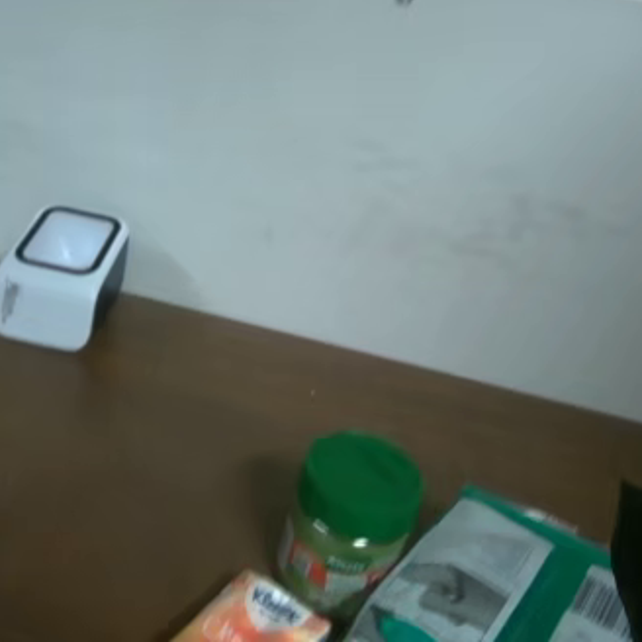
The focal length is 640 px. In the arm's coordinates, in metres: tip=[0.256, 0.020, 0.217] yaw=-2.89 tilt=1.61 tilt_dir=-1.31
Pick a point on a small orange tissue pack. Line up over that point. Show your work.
Small orange tissue pack: pixel (251, 613)
Where the gripper would land: below the picture
Error right in the picture: about 0.018 m
Error up in the picture: about 0.155 m
Picture right, in the arm's axes = (cos(yaw), sin(yaw)) = (cos(-2.89), sin(-2.89)) = (-0.969, -0.249)
Picture up, in the arm's axes = (-sin(yaw), cos(yaw)) = (0.249, -0.969)
Move = error right * picture right + error up * picture up = 0.018 * (-0.969, -0.249) + 0.155 * (0.249, -0.969) = (0.021, -0.155) m
New position = tip + move = (0.256, 0.020) + (0.021, -0.155) = (0.277, -0.135) m
Length of the move = sqrt(0.021^2 + (-0.155)^2) = 0.156 m
Lined up already (within 0.02 m)? 0.156 >= 0.02, so no
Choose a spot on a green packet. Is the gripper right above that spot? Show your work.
Green packet: pixel (500, 580)
Where the gripper would land: below the picture
Error right in the picture: about 0.145 m
Error up in the picture: about 0.173 m
Picture right, in the arm's axes = (cos(yaw), sin(yaw)) = (cos(-2.89), sin(-2.89)) = (-0.969, -0.249)
Picture up, in the arm's axes = (-sin(yaw), cos(yaw)) = (0.249, -0.969)
Move = error right * picture right + error up * picture up = 0.145 * (-0.969, -0.249) + 0.173 * (0.249, -0.969) = (-0.097, -0.204) m
New position = tip + move = (0.256, 0.020) + (-0.097, -0.204) = (0.159, -0.184) m
Length of the move = sqrt((-0.097)^2 + (-0.204)^2) = 0.226 m
Lined up (within 0.02 m)? 0.226 >= 0.02, so no
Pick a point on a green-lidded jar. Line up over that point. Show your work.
Green-lidded jar: pixel (361, 484)
Where the gripper would land: below the picture
Error right in the picture: about 0.064 m
Error up in the picture: about 0.194 m
Picture right, in the arm's axes = (cos(yaw), sin(yaw)) = (cos(-2.89), sin(-2.89)) = (-0.969, -0.249)
Picture up, in the arm's axes = (-sin(yaw), cos(yaw)) = (0.249, -0.969)
Move = error right * picture right + error up * picture up = 0.064 * (-0.969, -0.249) + 0.194 * (0.249, -0.969) = (-0.014, -0.204) m
New position = tip + move = (0.256, 0.020) + (-0.014, -0.204) = (0.242, -0.184) m
Length of the move = sqrt((-0.014)^2 + (-0.204)^2) = 0.204 m
Lined up already (within 0.02 m)? 0.204 >= 0.02, so no
